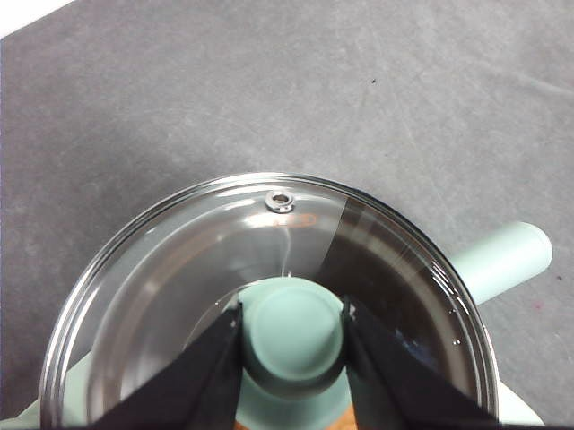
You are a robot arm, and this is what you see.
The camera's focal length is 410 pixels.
Can you see the tape? Return a boolean.

false

What's the distance to point [73, 167] from the camera position?

344 mm

Any idea how far point [438, 218] is from point [476, 215]?

37 mm

